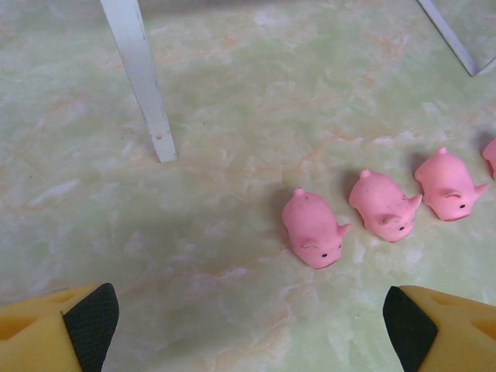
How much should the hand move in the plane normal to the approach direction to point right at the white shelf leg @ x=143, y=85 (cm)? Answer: left: 4.9 cm and up: 4.5 cm
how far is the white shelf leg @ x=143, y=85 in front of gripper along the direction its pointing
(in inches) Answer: 2.8 in
